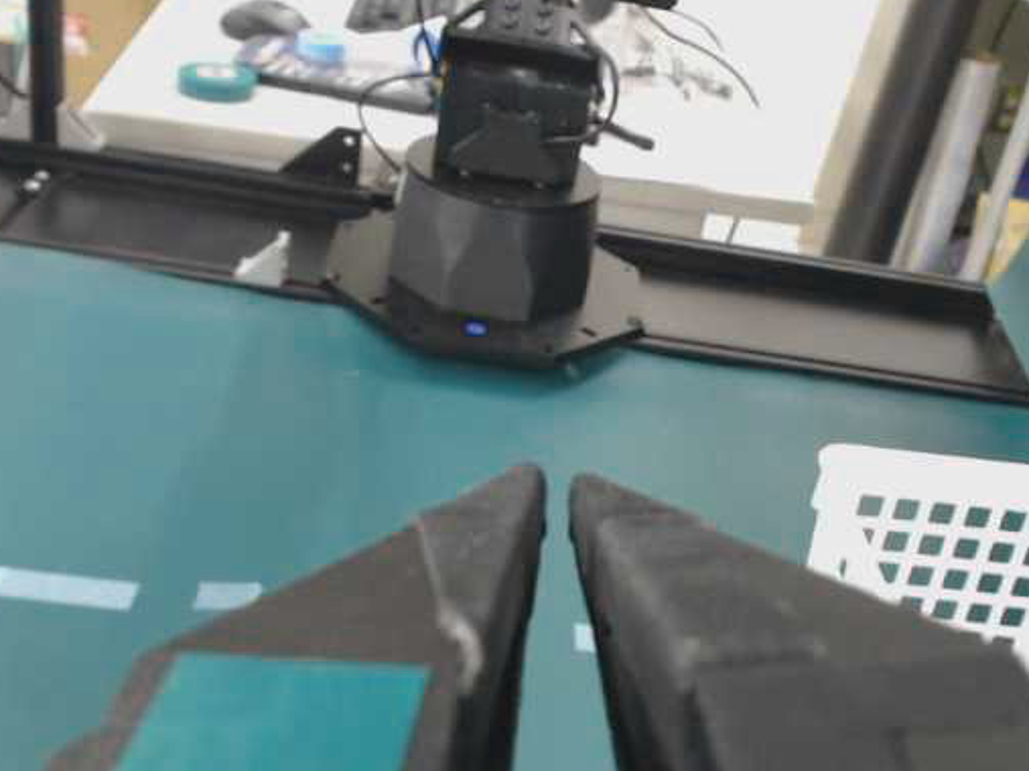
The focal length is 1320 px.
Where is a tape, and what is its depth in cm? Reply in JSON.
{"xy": [203, 80], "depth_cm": 120.9}
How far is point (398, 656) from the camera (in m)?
0.091
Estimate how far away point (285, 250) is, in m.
0.820
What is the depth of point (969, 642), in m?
0.092
